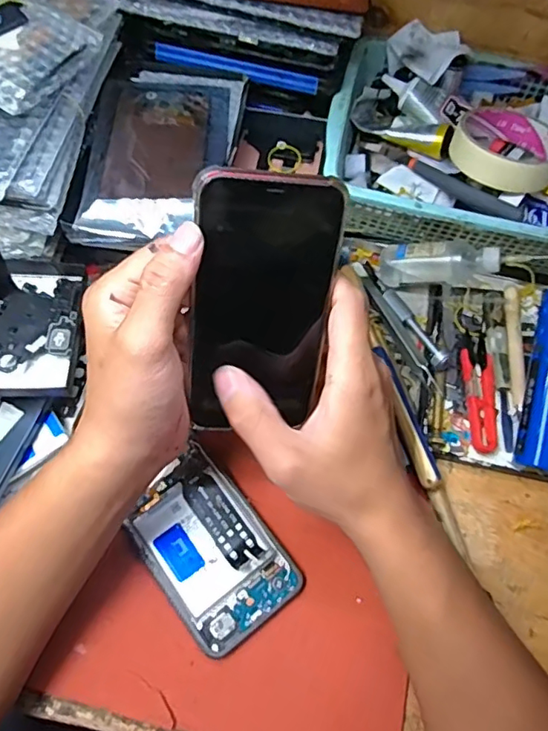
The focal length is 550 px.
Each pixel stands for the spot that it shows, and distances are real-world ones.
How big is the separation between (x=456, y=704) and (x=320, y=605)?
10.1cm

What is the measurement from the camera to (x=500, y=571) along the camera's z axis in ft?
1.240

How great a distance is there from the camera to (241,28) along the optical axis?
0.427m

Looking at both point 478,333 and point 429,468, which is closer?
point 429,468

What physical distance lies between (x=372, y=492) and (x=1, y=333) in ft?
0.902

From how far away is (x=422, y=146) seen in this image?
18.39 inches

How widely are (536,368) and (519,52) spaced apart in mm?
291

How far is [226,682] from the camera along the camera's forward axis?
0.337 meters

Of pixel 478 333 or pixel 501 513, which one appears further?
pixel 478 333

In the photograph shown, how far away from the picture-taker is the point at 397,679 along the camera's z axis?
1.120 feet

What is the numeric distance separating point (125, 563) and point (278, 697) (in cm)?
12.7

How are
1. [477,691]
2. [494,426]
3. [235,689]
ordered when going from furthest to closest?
1. [494,426]
2. [235,689]
3. [477,691]

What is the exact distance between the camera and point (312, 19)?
0.413 meters

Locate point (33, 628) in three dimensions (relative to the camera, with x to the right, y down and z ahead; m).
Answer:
(-0.129, 0.141, 0.295)

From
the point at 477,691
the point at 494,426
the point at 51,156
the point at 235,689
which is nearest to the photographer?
the point at 477,691

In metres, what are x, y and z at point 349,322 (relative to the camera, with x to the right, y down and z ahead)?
(0.041, -0.023, 0.297)

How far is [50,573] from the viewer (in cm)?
29.1

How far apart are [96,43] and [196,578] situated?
35.9 cm

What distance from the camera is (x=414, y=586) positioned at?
29.5 centimetres

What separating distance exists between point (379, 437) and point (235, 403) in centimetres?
8.2

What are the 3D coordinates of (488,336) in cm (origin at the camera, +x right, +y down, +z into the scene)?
(17.3, -2.3, 44.5)

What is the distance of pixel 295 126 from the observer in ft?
1.560

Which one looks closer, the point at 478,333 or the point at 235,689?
the point at 235,689
